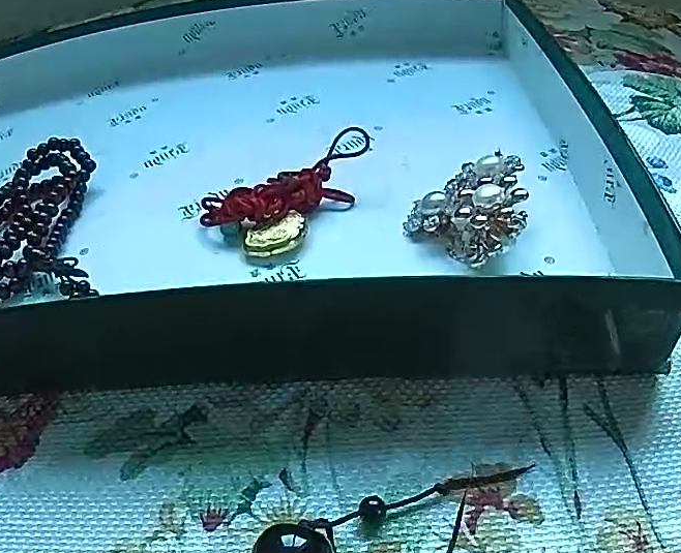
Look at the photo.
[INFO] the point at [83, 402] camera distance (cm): 15.9
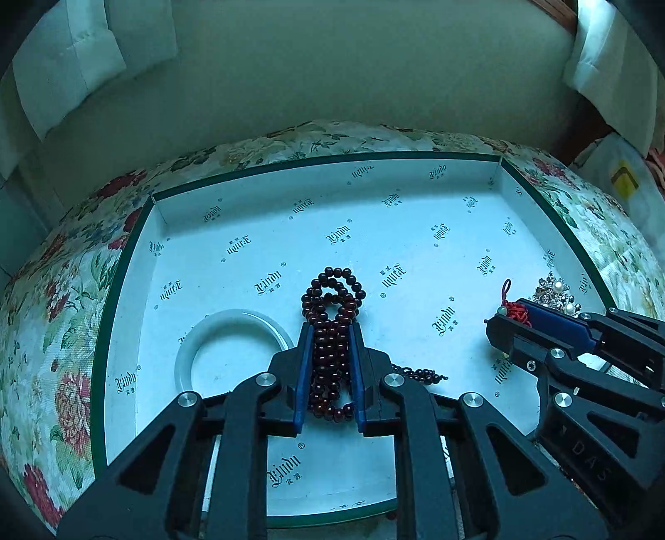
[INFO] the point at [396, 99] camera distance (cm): 35.7
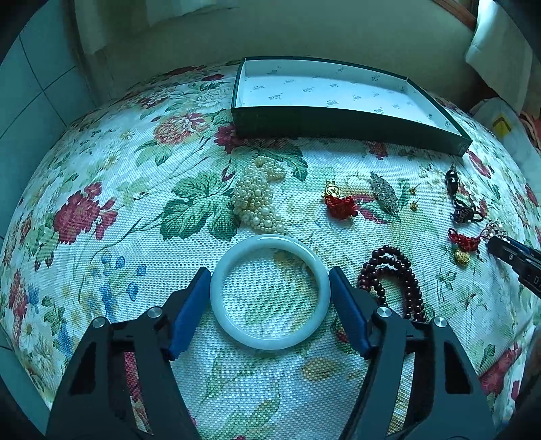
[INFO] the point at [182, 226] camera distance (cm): 14.3
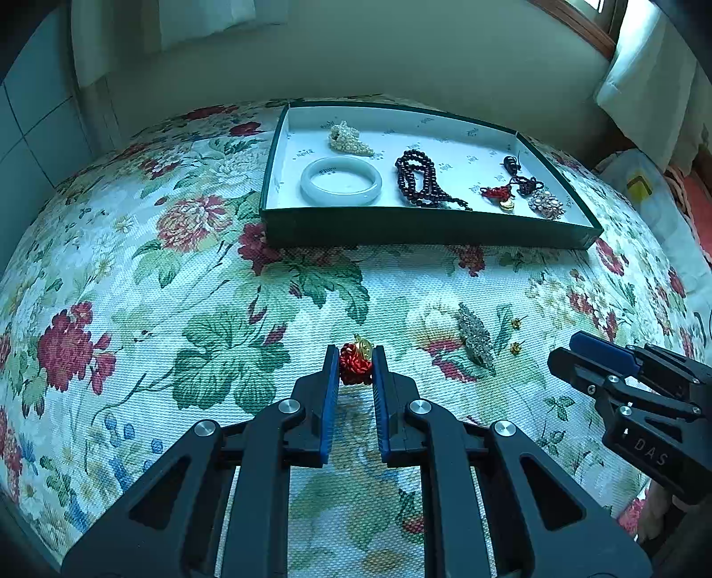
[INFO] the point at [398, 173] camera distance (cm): 24.7
